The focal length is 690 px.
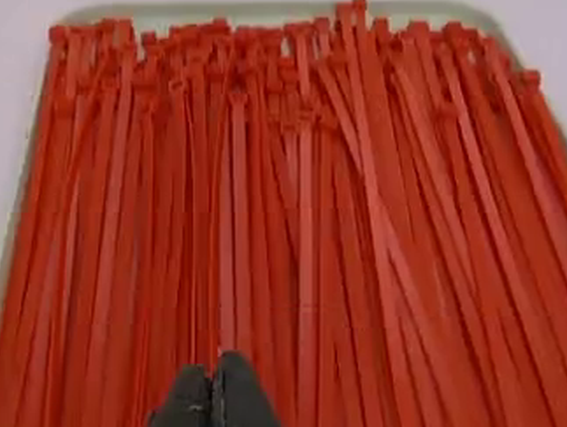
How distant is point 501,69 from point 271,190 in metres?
0.158

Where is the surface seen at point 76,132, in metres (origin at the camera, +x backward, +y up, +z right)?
(-0.321, 0.039, -0.100)

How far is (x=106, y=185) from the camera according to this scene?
304 millimetres

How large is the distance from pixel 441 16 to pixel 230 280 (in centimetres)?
24.4

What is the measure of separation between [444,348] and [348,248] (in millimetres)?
55

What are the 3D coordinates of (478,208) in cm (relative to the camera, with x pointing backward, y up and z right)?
(-32.0, 0.3, 8.7)

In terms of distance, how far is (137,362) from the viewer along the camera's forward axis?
0.250 metres

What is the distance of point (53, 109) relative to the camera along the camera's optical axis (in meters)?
0.333

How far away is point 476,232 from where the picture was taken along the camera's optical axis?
0.305 metres

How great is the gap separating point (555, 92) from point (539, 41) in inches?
2.03

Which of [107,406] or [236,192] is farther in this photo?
[236,192]

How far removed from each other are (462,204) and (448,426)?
104mm

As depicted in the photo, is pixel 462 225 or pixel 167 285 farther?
pixel 462 225

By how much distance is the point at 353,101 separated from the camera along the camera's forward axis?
354 mm

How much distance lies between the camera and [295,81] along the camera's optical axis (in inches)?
14.43

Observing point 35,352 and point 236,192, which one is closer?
point 35,352

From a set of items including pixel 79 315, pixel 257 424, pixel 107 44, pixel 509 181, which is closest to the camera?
pixel 257 424

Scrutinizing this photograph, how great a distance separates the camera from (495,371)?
261mm

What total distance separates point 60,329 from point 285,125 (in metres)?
0.148

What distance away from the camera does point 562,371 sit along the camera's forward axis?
0.268 m

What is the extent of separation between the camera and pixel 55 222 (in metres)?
0.287

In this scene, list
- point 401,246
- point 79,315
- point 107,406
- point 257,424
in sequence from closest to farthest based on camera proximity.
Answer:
point 257,424 → point 107,406 → point 79,315 → point 401,246

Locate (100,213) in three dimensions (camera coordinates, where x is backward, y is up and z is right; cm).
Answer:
(-29.3, 0.0, -7.9)
